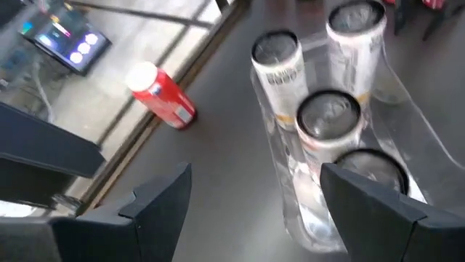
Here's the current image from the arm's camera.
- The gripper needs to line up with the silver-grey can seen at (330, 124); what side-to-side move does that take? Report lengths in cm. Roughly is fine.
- Right 7 centimetres
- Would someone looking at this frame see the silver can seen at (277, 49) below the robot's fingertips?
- No
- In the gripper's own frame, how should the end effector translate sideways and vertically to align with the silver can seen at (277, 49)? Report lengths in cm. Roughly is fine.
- Right 4 centimetres, up 5 centimetres
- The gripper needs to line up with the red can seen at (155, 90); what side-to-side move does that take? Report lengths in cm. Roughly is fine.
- Left 14 centimetres
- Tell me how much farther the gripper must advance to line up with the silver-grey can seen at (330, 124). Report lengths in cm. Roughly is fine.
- Approx. 10 centimetres
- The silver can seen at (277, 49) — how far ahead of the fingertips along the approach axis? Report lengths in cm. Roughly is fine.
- Approx. 18 centimetres
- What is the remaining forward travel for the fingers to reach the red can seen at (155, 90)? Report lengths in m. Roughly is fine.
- Approx. 0.28 metres
